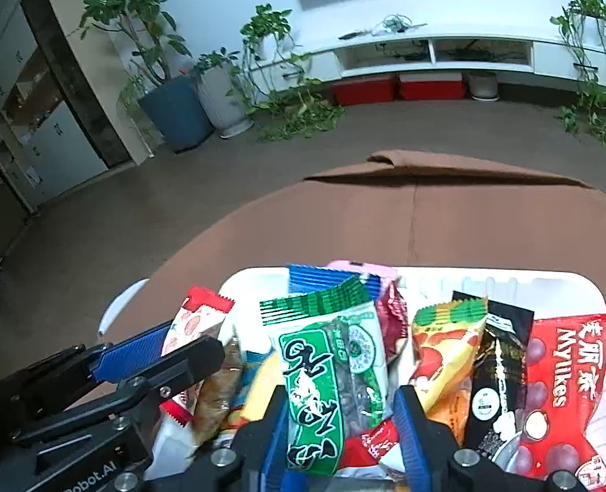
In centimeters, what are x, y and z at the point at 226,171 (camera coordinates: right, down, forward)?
(-42.3, -42.2, 180.8)

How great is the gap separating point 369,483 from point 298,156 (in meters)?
1.62

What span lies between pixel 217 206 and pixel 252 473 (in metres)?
1.56

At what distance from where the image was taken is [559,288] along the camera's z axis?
16.6 cm

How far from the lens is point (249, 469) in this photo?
2.67 inches

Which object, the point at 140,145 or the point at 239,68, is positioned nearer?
the point at 239,68

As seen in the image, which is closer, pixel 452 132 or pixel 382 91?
pixel 452 132

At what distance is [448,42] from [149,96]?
6.227 ft

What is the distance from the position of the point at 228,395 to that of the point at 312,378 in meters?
0.07

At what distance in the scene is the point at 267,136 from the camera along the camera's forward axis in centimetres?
197.3

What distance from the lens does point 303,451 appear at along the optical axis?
10.5 centimetres

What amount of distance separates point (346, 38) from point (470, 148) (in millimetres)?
985

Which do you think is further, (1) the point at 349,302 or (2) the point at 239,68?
(2) the point at 239,68

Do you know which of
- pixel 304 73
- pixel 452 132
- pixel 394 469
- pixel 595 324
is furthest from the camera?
pixel 304 73

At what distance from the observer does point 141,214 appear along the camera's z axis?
1.87 metres

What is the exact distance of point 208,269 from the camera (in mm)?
341

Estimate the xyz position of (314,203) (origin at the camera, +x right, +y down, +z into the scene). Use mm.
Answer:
(11, -46, 361)

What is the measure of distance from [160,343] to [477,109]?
72.02 inches

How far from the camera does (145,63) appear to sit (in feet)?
6.53

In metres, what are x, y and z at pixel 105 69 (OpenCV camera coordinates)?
(-1.652, -1.540, 2.156)

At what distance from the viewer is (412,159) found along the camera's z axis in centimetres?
33.3

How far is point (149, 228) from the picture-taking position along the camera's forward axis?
168.9cm

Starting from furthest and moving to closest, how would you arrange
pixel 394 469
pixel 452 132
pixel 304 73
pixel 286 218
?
pixel 304 73, pixel 452 132, pixel 286 218, pixel 394 469
